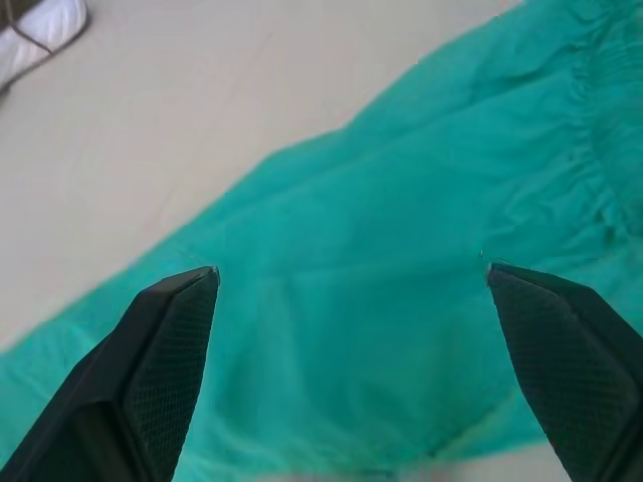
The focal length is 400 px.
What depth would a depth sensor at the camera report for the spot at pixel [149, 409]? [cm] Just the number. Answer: 6.4
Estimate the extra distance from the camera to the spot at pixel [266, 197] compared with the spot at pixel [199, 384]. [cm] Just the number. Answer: 16.1
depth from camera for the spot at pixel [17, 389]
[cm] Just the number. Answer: 26.2
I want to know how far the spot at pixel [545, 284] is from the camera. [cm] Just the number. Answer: 8.1
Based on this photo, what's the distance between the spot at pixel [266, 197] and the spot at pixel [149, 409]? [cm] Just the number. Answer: 19.4
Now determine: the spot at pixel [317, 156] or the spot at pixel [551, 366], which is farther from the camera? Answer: spot at pixel [317, 156]
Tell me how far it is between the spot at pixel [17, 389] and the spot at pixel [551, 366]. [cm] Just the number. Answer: 31.8
